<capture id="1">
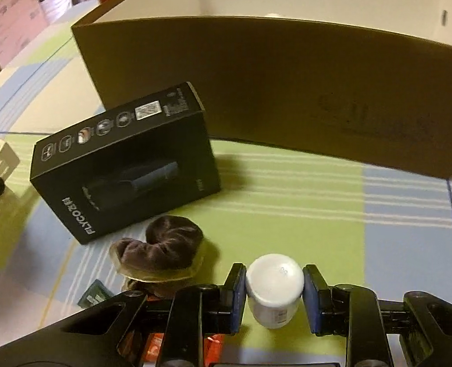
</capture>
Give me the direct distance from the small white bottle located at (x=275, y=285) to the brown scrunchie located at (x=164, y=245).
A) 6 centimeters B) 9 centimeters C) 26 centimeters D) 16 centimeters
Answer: B
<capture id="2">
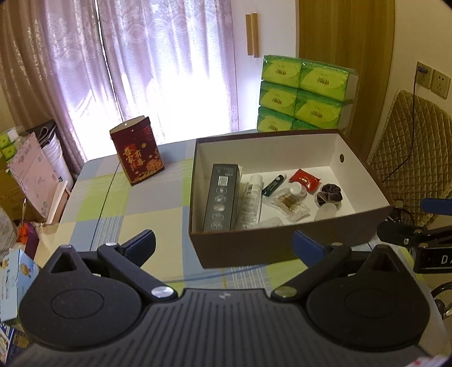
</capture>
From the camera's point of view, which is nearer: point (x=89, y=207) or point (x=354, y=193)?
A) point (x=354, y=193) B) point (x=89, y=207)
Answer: A
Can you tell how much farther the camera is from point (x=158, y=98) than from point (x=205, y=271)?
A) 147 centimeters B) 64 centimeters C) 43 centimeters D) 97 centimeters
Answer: D
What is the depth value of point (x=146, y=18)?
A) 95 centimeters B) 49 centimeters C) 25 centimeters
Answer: A
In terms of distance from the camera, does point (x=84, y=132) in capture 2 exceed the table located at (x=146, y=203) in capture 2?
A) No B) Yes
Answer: B
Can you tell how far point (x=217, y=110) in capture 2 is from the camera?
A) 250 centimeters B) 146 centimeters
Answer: B
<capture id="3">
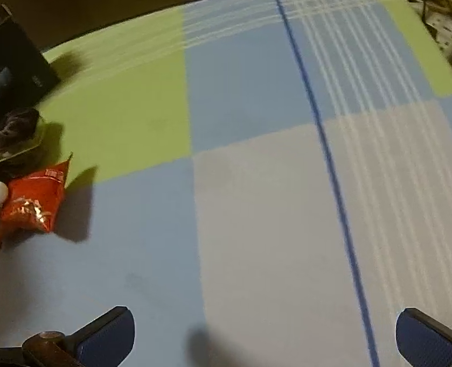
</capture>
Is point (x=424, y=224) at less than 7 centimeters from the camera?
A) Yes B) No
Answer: B
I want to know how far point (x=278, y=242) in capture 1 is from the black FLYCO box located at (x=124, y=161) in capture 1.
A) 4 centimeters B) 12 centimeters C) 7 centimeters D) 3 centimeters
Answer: B
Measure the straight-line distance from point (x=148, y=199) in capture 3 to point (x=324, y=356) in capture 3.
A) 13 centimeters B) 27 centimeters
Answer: A
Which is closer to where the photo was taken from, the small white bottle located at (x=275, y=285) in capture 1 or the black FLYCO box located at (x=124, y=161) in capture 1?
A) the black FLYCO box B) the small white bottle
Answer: B
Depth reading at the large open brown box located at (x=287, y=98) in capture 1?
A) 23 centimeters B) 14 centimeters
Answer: A
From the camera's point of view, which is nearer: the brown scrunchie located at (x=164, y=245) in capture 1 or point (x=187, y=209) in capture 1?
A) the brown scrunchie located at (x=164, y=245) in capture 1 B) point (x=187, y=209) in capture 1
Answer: A
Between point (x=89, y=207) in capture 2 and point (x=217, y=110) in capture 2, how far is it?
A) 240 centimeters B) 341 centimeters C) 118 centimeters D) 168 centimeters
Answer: C
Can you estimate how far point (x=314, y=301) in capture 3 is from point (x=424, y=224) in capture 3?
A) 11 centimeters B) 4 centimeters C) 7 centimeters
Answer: C
